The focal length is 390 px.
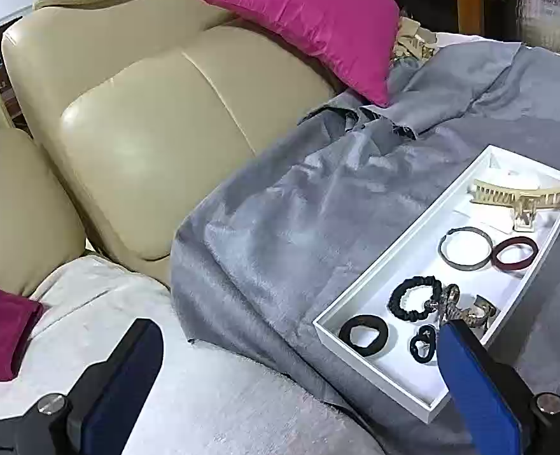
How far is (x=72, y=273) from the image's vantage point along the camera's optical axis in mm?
535

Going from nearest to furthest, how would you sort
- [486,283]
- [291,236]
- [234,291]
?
[486,283] < [234,291] < [291,236]

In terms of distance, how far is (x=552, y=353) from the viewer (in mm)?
276

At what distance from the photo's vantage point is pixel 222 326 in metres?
0.432

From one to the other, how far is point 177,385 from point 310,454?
14.2cm

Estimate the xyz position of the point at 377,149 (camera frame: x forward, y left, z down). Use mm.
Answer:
(604, -155, -125)

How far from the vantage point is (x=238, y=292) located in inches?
17.52

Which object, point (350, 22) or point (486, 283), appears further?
point (350, 22)

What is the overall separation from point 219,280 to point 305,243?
0.364ft

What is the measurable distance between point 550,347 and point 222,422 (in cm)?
30.7

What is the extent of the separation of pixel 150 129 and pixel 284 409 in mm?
422

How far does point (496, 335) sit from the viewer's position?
30.6cm

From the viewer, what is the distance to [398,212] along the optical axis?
47.7cm

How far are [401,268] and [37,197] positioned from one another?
0.551 m

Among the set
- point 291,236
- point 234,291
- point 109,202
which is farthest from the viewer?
point 109,202

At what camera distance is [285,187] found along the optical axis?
1.851 ft

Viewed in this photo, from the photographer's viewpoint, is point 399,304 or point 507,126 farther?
point 507,126

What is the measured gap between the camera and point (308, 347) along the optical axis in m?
0.386

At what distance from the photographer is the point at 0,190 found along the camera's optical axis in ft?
1.635

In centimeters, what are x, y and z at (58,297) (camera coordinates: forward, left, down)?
(48.1, 31.1, 9.9)

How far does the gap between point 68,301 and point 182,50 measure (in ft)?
1.434

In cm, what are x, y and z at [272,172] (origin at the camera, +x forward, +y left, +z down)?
(59.2, 1.2, -8.3)

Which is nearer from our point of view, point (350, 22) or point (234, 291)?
point (234, 291)
